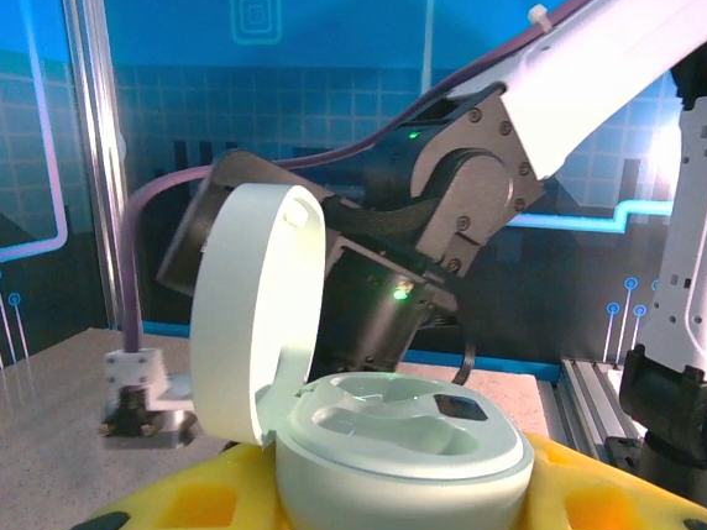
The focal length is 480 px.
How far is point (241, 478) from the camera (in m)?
0.070
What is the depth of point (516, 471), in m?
0.065
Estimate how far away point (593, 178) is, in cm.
65.0
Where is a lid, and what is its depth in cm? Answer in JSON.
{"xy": [256, 303], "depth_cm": 5.8}
